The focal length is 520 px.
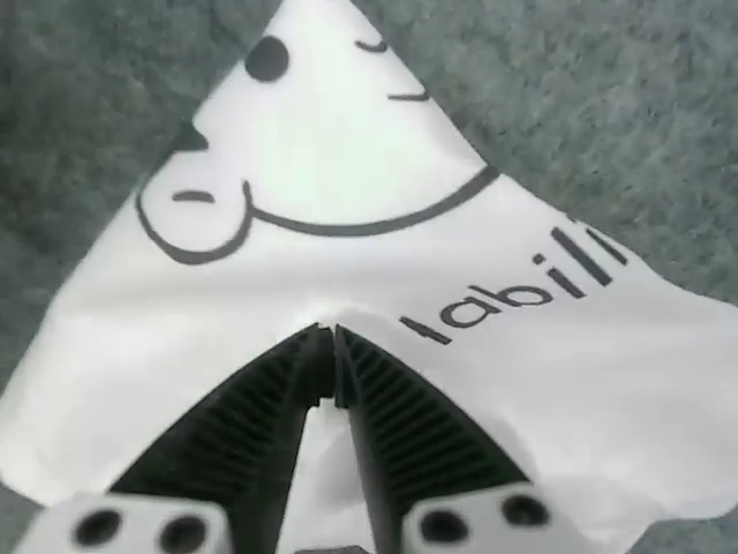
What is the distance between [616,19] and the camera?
0.13 meters

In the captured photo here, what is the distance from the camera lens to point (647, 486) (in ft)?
0.52

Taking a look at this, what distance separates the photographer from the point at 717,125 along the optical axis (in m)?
0.14

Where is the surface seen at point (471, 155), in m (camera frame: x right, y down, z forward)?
(0.028, -0.030, 0.136)

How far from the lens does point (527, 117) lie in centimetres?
13.8

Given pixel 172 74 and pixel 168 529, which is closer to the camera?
pixel 168 529

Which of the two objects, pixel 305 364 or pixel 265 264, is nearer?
pixel 305 364

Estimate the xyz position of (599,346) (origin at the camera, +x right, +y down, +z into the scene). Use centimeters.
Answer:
(6.6, 2.1, 14.8)

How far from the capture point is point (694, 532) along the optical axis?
0.19 m

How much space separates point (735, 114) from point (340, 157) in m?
0.11

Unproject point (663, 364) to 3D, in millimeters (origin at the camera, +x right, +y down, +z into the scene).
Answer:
(84, 26, 148)

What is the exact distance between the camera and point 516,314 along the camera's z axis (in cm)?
14.5

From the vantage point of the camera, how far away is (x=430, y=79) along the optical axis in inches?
5.24

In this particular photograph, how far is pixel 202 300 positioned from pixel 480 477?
8.5cm

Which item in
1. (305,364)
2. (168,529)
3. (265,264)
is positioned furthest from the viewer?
(265,264)

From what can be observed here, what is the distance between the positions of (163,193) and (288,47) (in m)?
0.05

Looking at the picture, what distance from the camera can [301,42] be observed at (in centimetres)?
12.7

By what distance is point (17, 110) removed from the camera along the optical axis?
13.1 cm

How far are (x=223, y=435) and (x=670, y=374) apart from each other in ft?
0.41

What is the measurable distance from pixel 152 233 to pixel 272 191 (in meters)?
0.03

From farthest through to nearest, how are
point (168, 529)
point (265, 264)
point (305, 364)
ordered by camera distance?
1. point (265, 264)
2. point (305, 364)
3. point (168, 529)

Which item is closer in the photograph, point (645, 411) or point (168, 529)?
point (168, 529)

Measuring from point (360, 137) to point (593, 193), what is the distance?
6.7 centimetres
